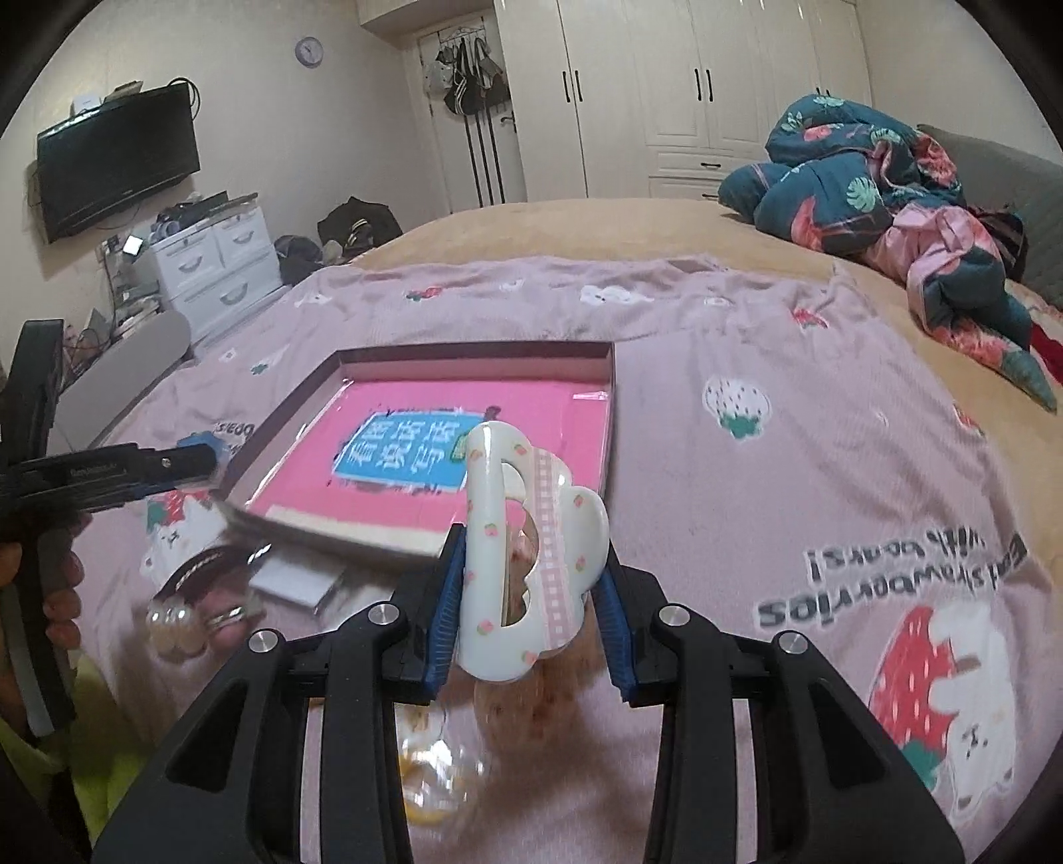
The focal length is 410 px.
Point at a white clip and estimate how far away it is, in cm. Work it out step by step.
Location: (570, 520)
Edge pixels: (466, 550), (606, 556)
Span in pixels = sqrt((606 - 466)^2 + (556 - 550)^2) = 140 px
Real span ≈ 3.8 cm
Depth = focal length * real span / span in pixels = 410 * 3.8 / 140 = 11.1 cm
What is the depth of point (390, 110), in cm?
227.0
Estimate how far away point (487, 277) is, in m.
0.609
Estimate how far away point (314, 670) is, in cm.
6.1
